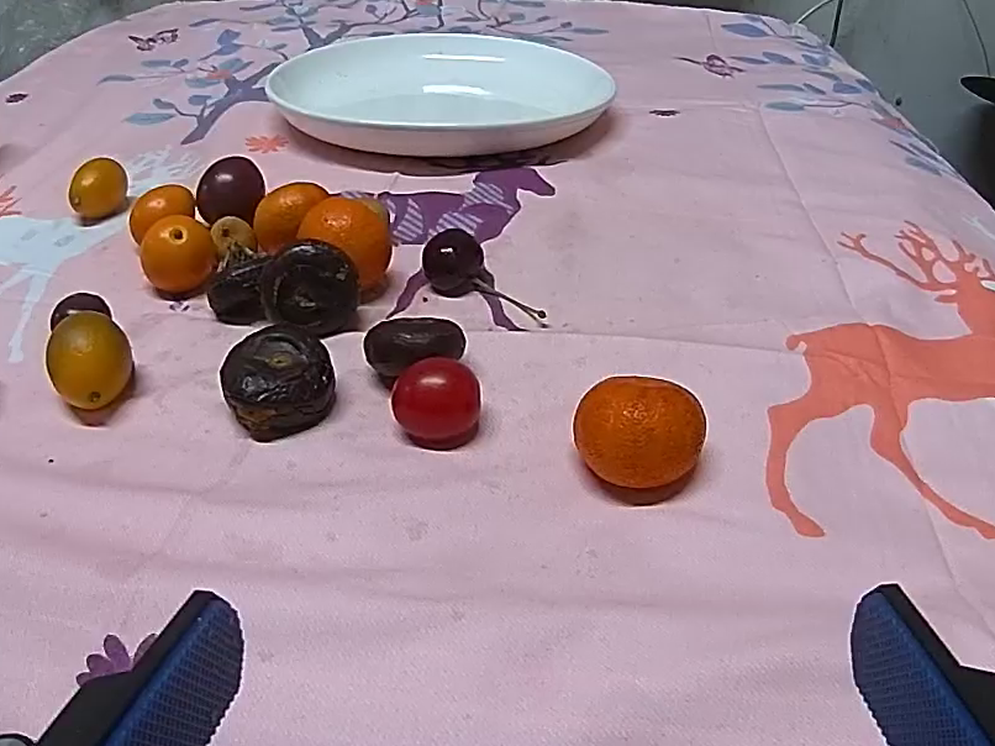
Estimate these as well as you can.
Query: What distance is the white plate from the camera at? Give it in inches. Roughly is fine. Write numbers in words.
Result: twenty-two inches
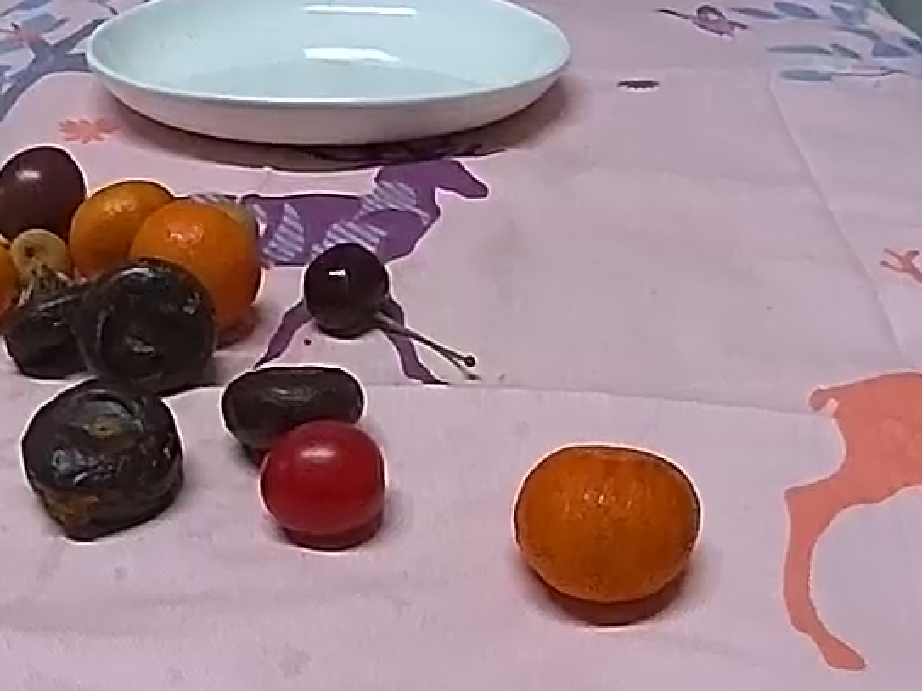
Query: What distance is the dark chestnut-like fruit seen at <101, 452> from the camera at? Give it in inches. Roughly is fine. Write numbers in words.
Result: ten inches
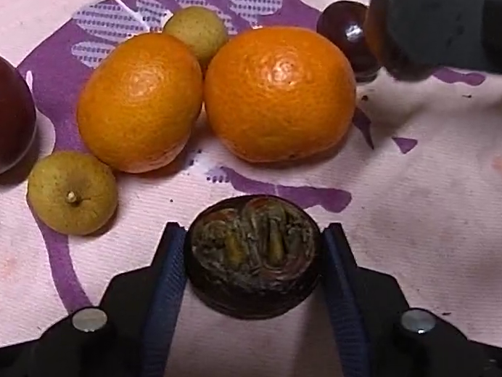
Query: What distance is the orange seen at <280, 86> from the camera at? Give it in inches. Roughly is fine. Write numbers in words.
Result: five inches
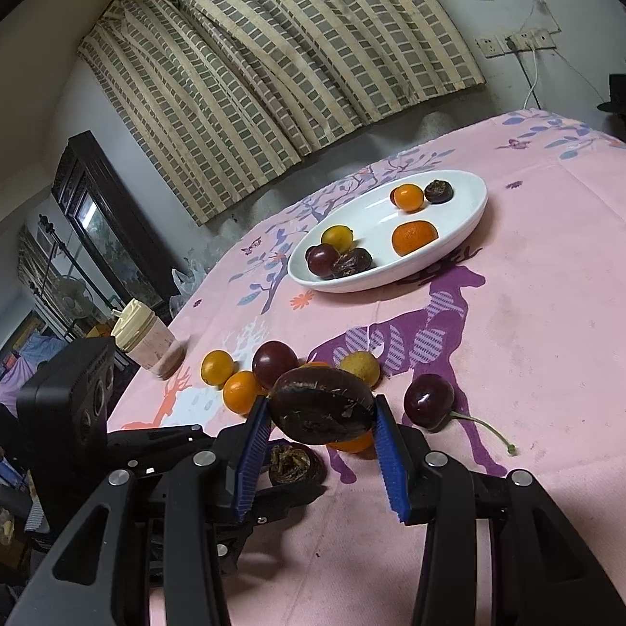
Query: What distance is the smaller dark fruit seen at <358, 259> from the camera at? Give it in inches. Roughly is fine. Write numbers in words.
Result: eleven inches
